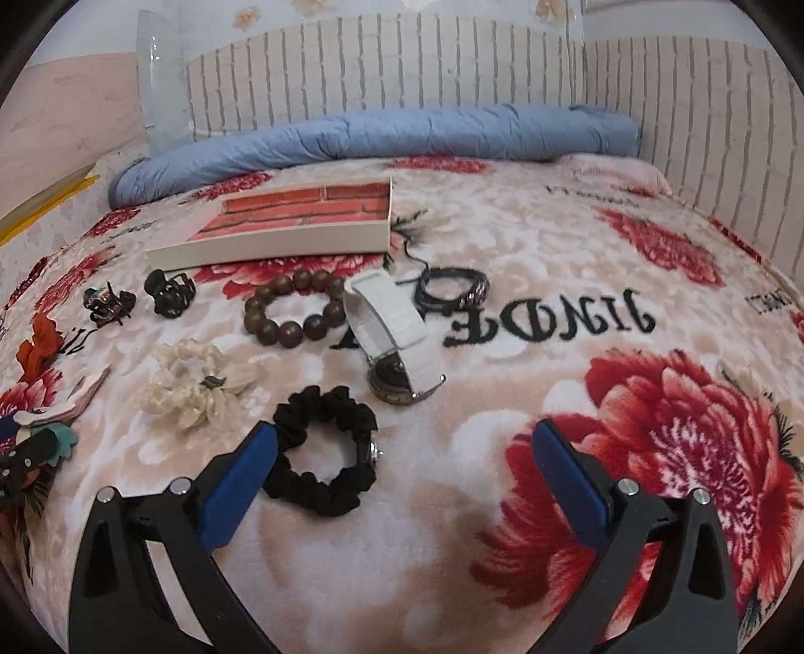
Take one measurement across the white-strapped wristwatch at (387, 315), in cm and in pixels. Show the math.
True size ≈ 8.0 cm
Edge pixels: (371, 269), (417, 400)
Apparent size = sqrt((417 - 371)^2 + (400 - 269)^2) = 139 px
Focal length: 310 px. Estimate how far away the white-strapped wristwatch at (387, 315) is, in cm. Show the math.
Distance = focal length * true size / apparent size = 310 * 8.0 / 139 = 17.8 cm
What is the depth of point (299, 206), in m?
0.47
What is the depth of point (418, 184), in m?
0.54
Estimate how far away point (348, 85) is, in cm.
97.8
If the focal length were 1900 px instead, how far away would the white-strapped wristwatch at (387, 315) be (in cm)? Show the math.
Distance = focal length * true size / apparent size = 1900 * 8.0 / 139 = 109.4 cm
